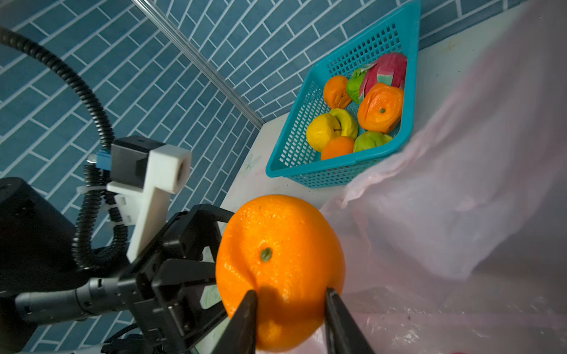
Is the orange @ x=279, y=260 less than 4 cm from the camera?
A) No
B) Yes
A
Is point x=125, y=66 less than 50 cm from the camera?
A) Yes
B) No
B
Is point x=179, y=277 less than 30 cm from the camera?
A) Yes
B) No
A
